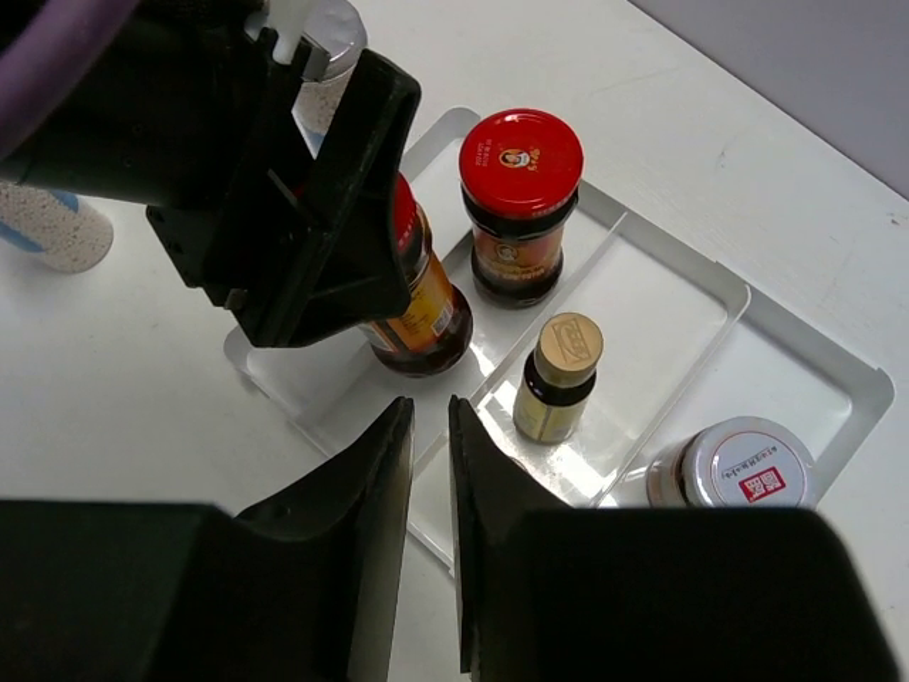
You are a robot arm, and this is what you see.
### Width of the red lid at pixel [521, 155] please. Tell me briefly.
About 64 millimetres across.

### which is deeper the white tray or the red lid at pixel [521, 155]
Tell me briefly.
The white tray is further away.

